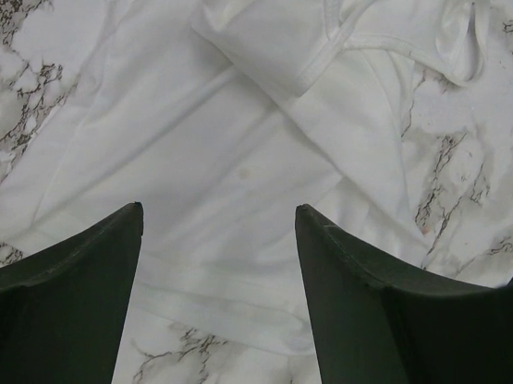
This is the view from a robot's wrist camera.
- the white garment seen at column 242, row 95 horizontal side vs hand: Right.
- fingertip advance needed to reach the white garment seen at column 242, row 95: 3.7 in.
